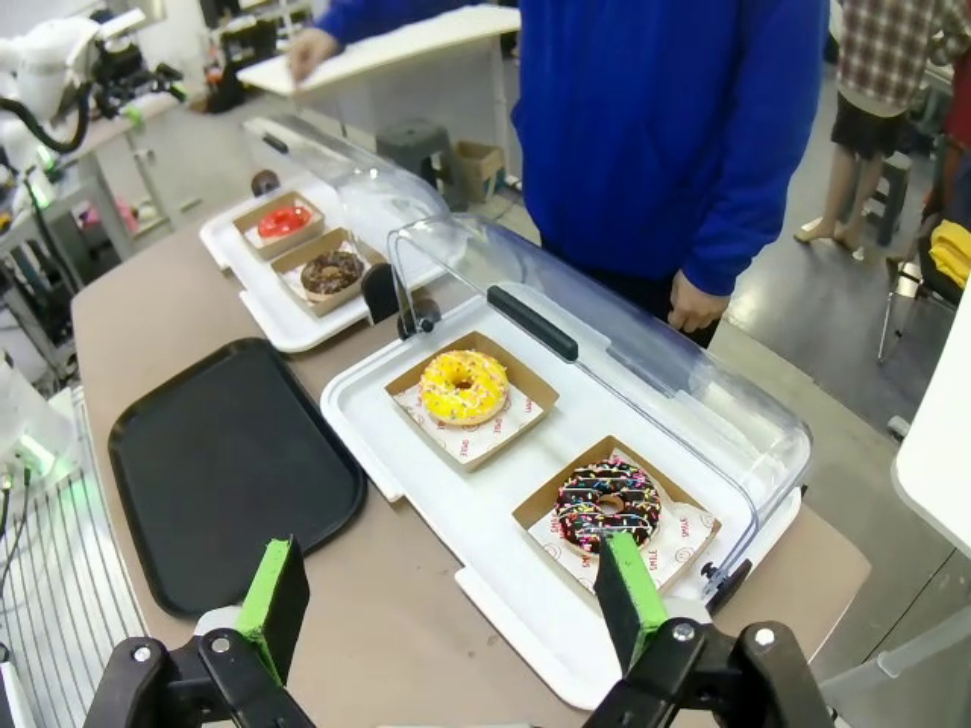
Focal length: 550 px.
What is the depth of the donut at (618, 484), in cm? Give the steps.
Real span ≈ 9.3 cm
Opposite edges: (557, 514), (659, 496)
Span in the image = sqrt((659 - 557)^2 + (514 - 496)^2) = 104 px
Depth = focal length * real span / span in the image = 550 * 9.3 / 104 = 49.2 cm
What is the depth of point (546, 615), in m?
0.438
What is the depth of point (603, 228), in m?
0.728
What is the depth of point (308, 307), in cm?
73.1
